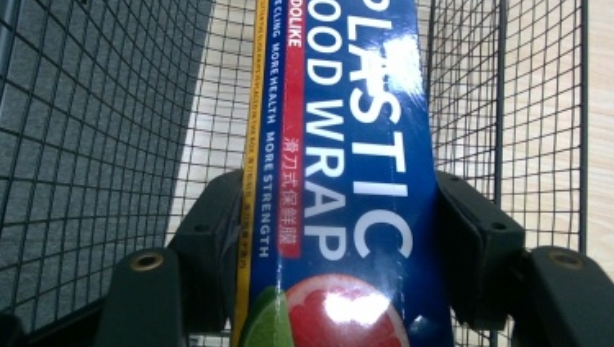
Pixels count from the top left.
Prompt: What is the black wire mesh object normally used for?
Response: Holding or storing items

Prompt: Let me check the distance from the blue plastic food wrap box at <346, 166> to the spot at pixel <390, 27>.
Response: The vector from the blue plastic food wrap box at <346, 166> to the spot at pixel <390, 27> has a length of 4.9 centimeters.

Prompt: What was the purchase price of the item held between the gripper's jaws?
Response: The photo does not show what the item cost, so I cannot tell.

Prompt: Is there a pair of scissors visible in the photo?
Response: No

Prompt: Of the spot at pixel <585, 213> and the spot at pixel <493, 269>, which one is farther from the camera?
Response: Looking at the spot at pixel <493, 269> and the spot at pixel <585, 213>, the one further back is the spot at pixel <585, 213>.

Prompt: how far is the spot at pixel <406, 301> from the spot at pixel <493, 269> in real life
Response: Measured in 3D, the distance from the spot at pixel <493, 269> to the spot at pixel <406, 301> is 1.9 centimeters.

Prompt: Depth of the blue plastic food wrap box at <346, 166> from the viewer?
Response: From the lens, the blue plastic food wrap box at <346, 166> is about 9.0 centimeters away.

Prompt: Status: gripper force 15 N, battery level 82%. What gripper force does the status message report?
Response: 15 N

